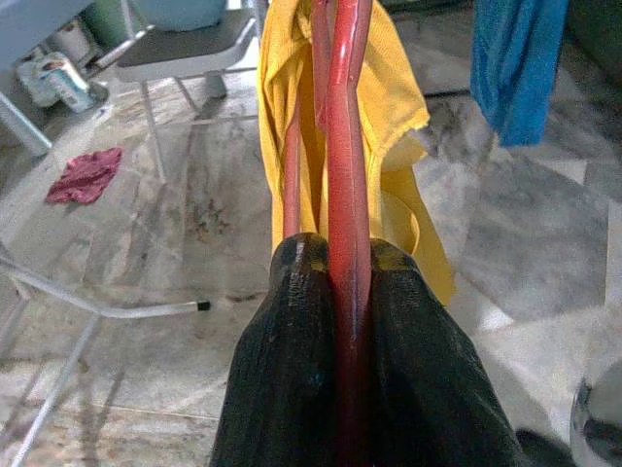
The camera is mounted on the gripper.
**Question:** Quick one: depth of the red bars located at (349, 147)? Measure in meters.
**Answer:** Depth: 0.085 m.

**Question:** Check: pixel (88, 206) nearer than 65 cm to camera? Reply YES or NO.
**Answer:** NO

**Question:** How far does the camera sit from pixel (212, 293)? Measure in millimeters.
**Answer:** Pixel (212, 293) sits about 993 mm away.

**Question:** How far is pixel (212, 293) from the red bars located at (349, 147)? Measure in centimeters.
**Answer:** They're about 96.0 cm apart.

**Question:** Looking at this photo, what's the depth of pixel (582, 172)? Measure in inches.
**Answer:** Close to 42.1 in.

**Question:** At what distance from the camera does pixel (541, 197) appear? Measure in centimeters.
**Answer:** Approximately 103.3 cm.

